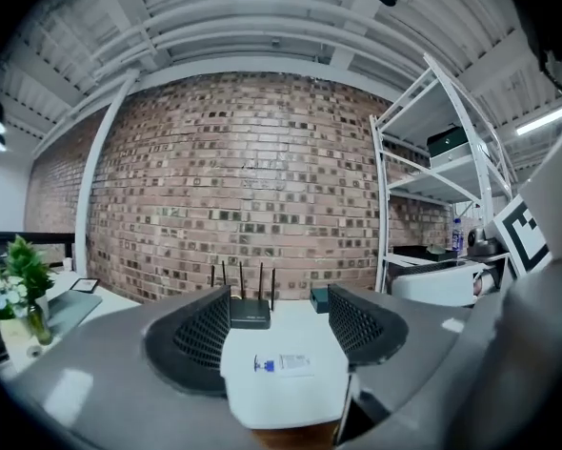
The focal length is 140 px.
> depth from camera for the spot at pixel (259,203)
0.756 meters
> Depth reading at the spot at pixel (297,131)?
0.785 meters
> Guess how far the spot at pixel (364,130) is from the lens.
0.824 meters
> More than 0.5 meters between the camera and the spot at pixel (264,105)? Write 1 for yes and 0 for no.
1
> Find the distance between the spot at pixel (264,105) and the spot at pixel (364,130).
0.721 meters
